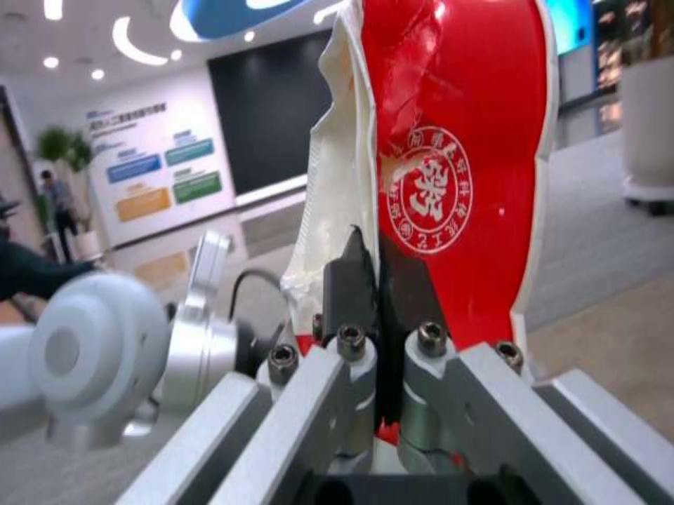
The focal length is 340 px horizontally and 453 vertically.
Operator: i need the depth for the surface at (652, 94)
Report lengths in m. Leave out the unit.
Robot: 1.333
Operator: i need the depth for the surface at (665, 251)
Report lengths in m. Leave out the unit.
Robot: 1.123
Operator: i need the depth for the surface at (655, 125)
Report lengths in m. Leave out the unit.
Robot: 1.360
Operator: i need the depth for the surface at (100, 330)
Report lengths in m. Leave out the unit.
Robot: 0.220
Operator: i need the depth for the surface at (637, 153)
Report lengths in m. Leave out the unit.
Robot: 1.450
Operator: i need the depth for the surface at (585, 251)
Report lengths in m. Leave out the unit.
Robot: 1.292
